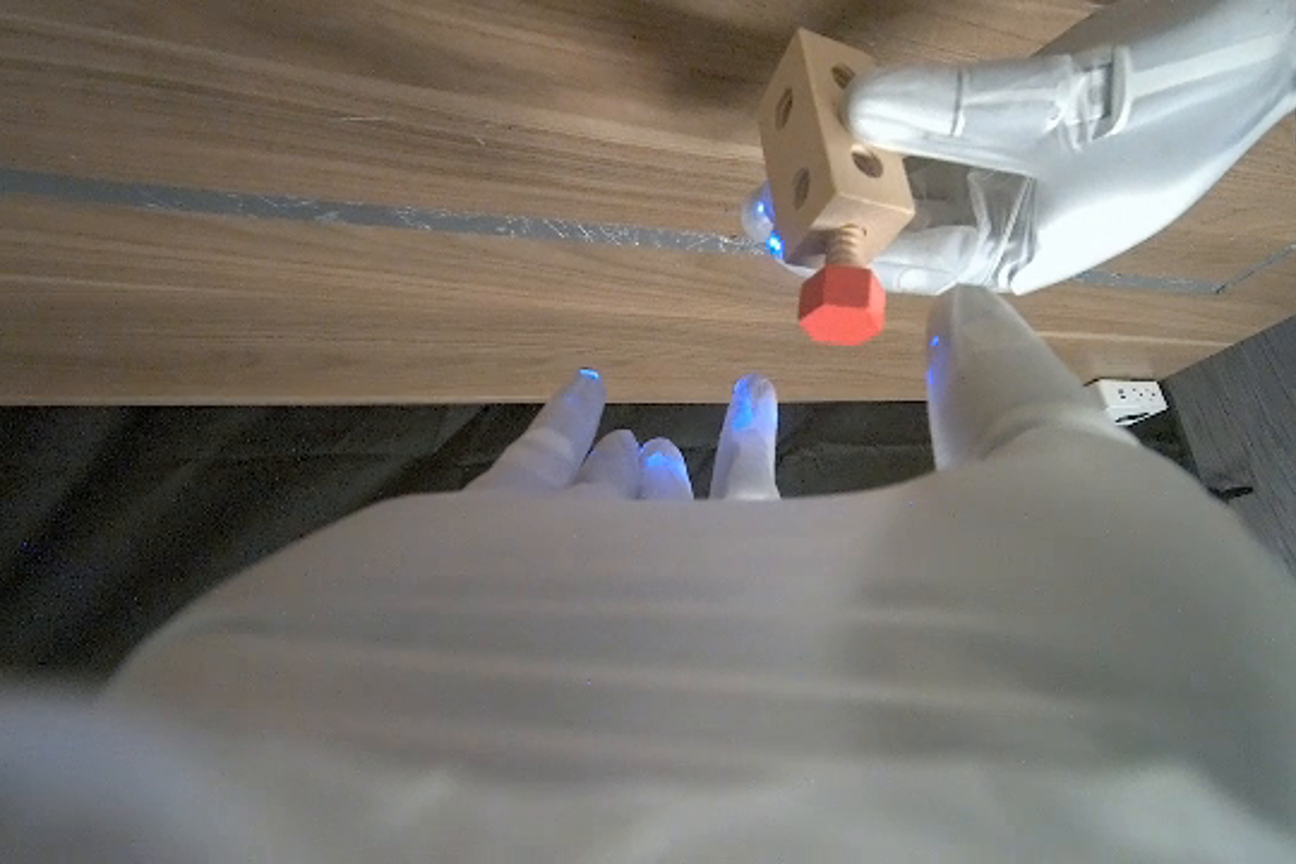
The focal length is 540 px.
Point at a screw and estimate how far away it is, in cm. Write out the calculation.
Pixel: (841, 294)
Edges: (805, 285), (879, 285)
Span in the image = 879 - 805 = 74 px
True span ≈ 2.1 cm
Distance = focal length × true span / span in the image = 540 × 2.1 / 74 = 15.3 cm
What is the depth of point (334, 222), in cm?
33.1
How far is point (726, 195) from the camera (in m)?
0.36
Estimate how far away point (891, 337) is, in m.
0.58
